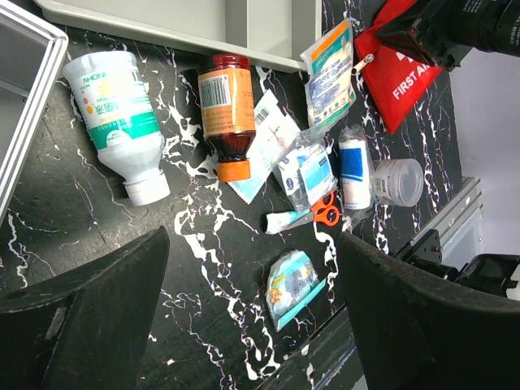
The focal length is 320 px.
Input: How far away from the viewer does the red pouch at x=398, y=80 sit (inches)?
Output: 16.3
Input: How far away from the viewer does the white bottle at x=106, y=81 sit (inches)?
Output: 7.6
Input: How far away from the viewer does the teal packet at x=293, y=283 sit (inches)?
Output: 13.4
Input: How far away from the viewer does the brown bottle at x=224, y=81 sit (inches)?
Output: 9.5
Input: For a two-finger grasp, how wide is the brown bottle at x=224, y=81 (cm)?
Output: 4.1
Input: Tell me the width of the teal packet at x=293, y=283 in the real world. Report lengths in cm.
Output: 6.7
